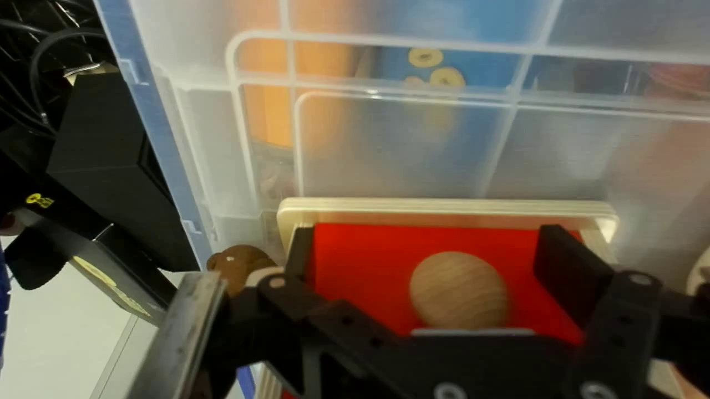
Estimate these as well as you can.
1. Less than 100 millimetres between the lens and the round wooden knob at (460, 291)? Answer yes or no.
No
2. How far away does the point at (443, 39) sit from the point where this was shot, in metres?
0.137 metres
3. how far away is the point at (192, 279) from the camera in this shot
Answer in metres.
0.108 metres
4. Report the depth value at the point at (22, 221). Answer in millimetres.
394 millimetres
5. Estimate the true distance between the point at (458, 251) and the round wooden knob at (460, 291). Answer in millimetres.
22 millimetres
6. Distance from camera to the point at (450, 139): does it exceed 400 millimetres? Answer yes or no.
No
